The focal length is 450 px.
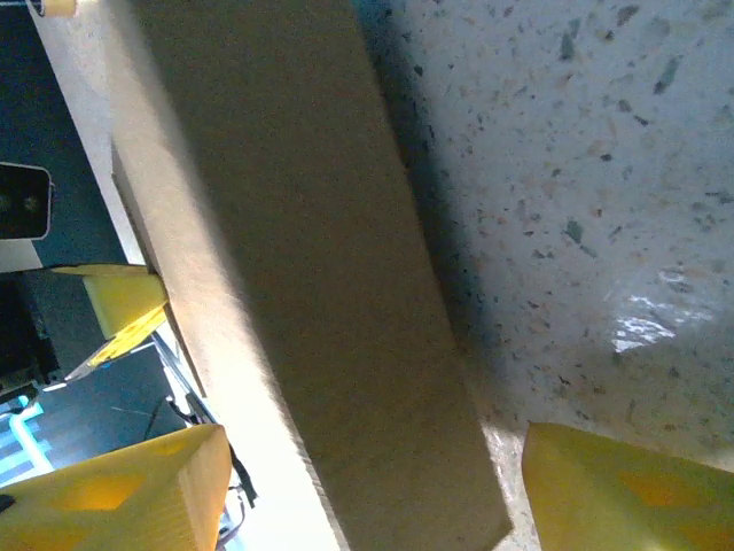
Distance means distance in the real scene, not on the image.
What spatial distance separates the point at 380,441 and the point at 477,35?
0.269ft

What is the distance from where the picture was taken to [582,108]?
0.074 meters

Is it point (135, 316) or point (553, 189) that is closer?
point (553, 189)

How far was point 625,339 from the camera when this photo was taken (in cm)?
8.3

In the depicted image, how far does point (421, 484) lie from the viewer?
98mm

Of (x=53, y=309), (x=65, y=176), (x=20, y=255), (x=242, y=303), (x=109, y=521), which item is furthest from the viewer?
(x=65, y=176)

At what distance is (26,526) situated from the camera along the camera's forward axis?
0.190 feet

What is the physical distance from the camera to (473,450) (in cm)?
10.5

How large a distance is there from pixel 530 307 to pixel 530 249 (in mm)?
13

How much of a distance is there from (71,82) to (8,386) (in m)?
0.413

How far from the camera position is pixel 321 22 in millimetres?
80

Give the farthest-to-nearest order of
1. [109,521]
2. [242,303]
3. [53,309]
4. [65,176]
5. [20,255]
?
[65,176] → [20,255] → [53,309] → [242,303] → [109,521]

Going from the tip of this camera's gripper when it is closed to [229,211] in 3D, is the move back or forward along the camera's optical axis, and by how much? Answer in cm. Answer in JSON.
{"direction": "back", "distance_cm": 1.7}

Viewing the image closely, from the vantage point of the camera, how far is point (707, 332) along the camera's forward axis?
0.071 metres

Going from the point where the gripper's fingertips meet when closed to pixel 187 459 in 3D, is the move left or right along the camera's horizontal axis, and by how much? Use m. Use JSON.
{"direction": "left", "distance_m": 0.032}

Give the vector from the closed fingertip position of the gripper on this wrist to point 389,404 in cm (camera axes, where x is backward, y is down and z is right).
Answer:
(0.0, -0.9, 0.3)

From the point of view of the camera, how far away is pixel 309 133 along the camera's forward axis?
0.267ft

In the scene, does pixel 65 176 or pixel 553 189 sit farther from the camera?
pixel 65 176

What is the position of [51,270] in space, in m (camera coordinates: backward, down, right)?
(-0.227, -0.005, -0.162)

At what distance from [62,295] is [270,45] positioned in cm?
20.2

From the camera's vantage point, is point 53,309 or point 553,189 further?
point 53,309

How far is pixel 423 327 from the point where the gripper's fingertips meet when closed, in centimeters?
2.7

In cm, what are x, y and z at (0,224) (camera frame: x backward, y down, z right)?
(-23.4, -2.9, -19.4)

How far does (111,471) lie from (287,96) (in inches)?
2.71

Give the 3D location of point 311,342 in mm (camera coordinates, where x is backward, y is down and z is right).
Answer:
(-84, 12, -11)

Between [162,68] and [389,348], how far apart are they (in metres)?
0.064

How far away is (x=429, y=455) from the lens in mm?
99
